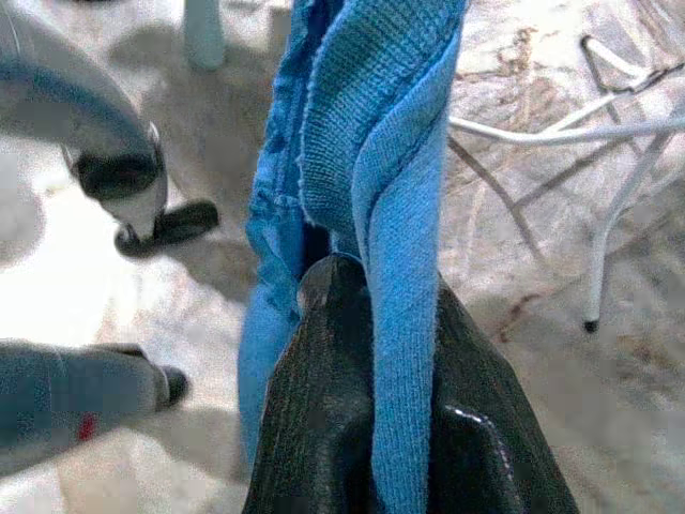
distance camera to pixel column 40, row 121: 33.5 cm
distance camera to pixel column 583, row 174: 101.3 cm
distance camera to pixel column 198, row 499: 69.6 cm
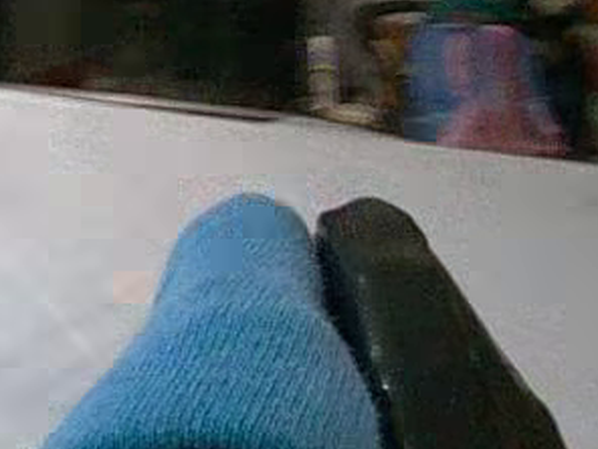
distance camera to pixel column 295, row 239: 8.9 cm
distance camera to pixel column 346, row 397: 6.2 cm
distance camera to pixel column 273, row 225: 9.2 cm
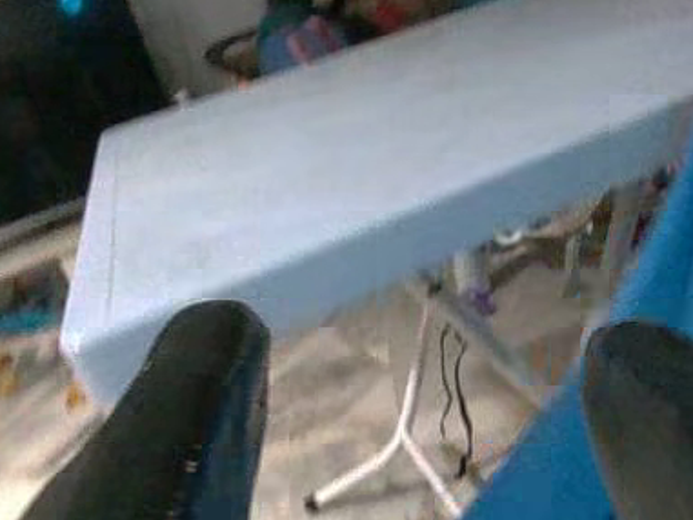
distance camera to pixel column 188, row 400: 7.5 cm
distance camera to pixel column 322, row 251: 43.5 cm
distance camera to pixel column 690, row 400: 7.4 cm
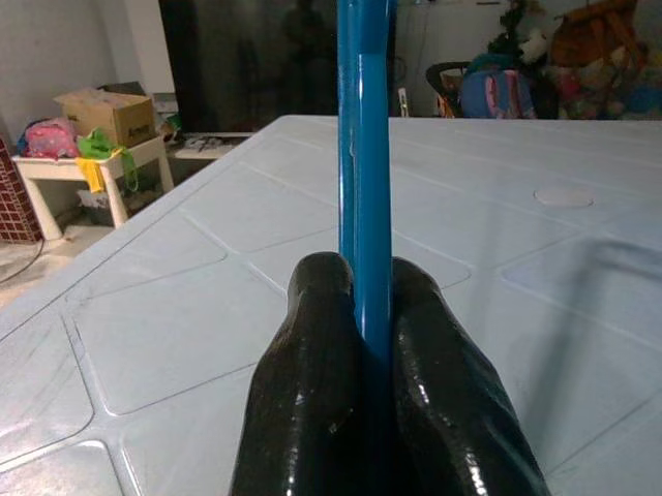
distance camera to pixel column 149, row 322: 24.5 cm
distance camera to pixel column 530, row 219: 35.5 cm
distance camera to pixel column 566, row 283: 26.6 cm
